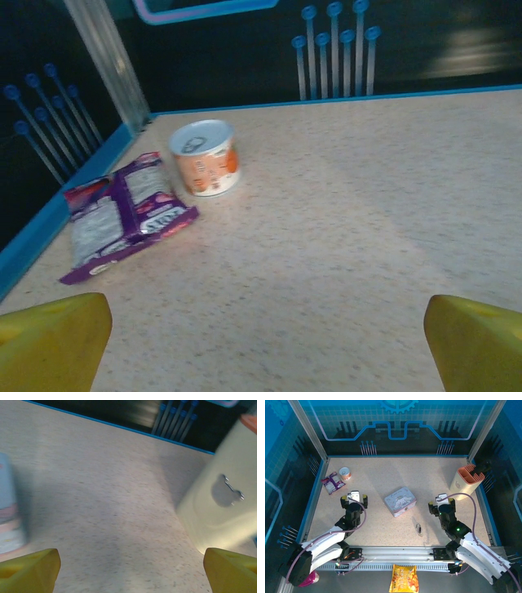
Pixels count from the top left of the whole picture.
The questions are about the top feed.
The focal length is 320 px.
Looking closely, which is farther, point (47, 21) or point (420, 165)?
point (47, 21)

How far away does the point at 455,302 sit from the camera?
0.267ft

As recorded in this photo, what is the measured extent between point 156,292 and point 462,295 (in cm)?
25.1

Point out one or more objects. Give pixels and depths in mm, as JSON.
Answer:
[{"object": "small orange can", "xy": [204, 158], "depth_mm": 340}, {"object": "purple snack packet", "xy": [123, 214], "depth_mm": 330}]

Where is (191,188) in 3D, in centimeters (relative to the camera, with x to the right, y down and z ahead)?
(-8.1, -0.9, 37.1)

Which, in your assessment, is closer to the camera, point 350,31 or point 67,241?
point 67,241

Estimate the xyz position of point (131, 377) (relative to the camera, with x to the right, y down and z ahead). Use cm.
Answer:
(-9.5, 13.4, 23.1)

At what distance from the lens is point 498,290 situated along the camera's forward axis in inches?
9.28

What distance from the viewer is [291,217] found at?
329mm

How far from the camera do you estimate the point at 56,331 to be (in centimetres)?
7.2

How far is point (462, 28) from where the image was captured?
45.0 centimetres

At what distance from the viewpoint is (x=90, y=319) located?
0.276ft

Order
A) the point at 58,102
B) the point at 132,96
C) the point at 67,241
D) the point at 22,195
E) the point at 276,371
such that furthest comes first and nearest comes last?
the point at 132,96, the point at 58,102, the point at 22,195, the point at 67,241, the point at 276,371

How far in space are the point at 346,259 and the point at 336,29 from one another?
368 millimetres

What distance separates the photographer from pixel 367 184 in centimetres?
34.9

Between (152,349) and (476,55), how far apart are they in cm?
56.8

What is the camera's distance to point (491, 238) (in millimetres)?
271

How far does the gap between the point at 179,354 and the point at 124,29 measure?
52.6 centimetres
